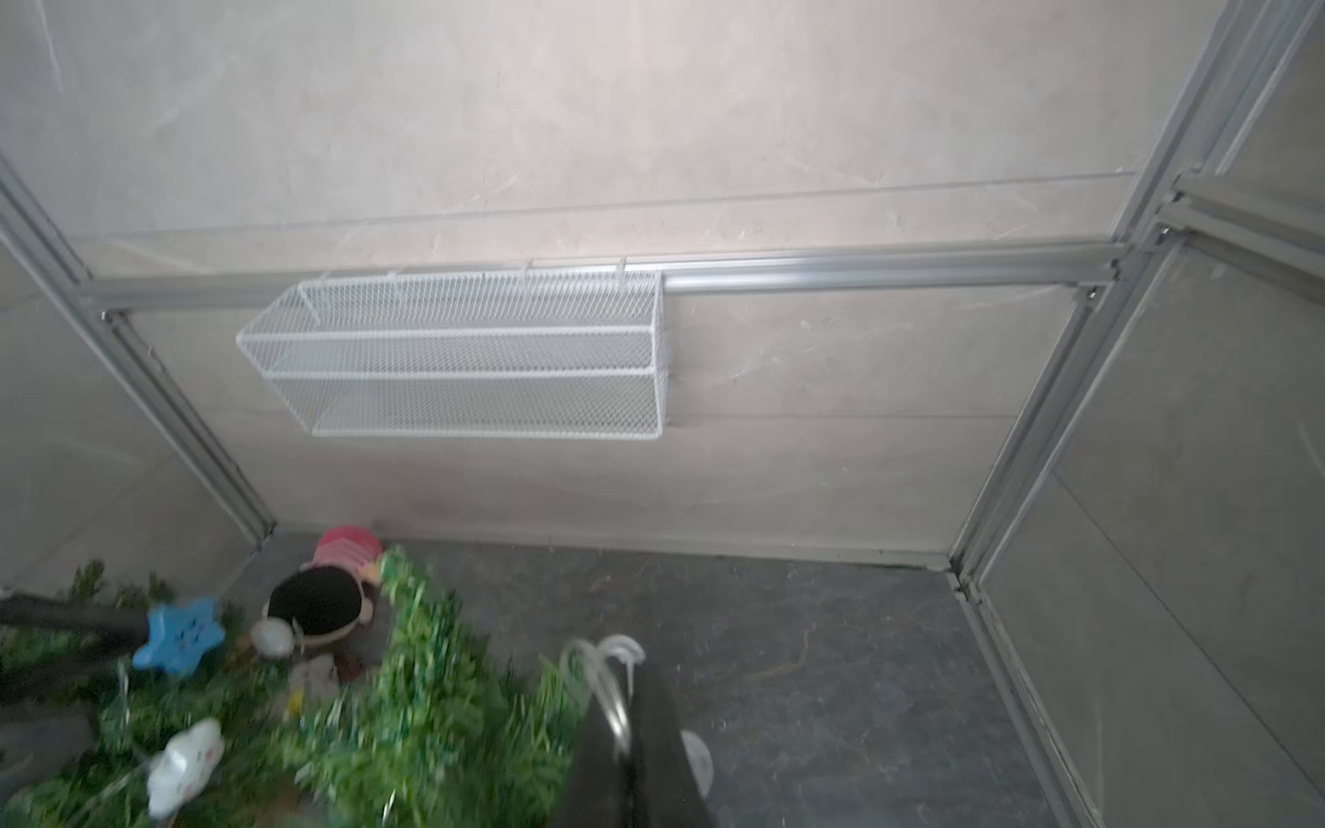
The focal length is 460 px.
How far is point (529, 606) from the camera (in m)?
0.67
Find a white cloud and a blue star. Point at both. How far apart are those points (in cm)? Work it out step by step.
White cloud: at (182, 768), depth ≈ 34.0 cm
Blue star: at (179, 634), depth ≈ 37.9 cm
Offset across the image ≈ 8.5 cm
Depth offset = 37.9 − 34.0 = 3.9 cm
Straight-line distance = √(offset across the image² + depth offset²) = √(8.5² + 3.9²) = 9.4 cm
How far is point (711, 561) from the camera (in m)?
0.71
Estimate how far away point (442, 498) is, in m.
0.74
